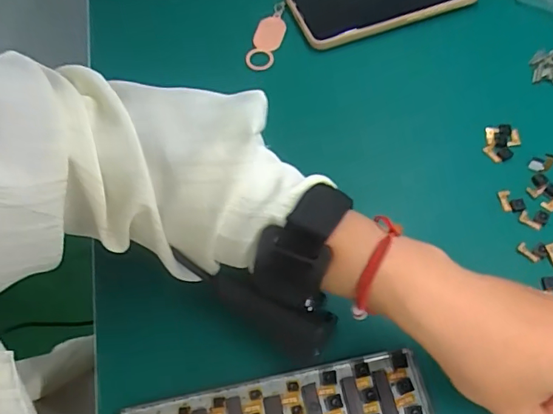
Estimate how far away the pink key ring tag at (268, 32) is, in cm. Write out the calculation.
Opposite edges: (283, 2), (253, 71)
Physical span ≈ 6.4 cm
Span in the image = √((283 - 253)² + (71 - 2)²) = 75 px
Focal length ≈ 480 px
Depth = focal length · physical span / span in the image = 480 · 6.4 / 75 = 41.0 cm
